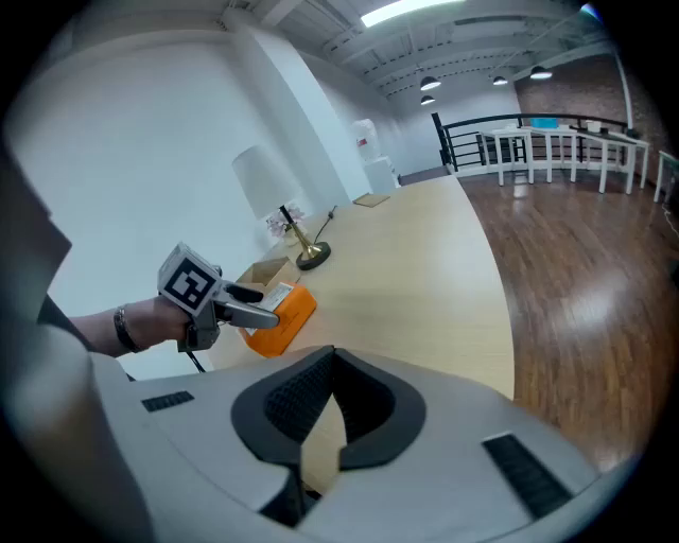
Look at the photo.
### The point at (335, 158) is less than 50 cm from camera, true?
No

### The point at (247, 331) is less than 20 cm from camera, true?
No

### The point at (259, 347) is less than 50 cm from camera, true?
Yes

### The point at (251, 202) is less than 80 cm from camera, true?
Yes

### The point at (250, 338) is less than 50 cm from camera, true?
Yes

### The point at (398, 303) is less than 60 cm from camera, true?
Yes

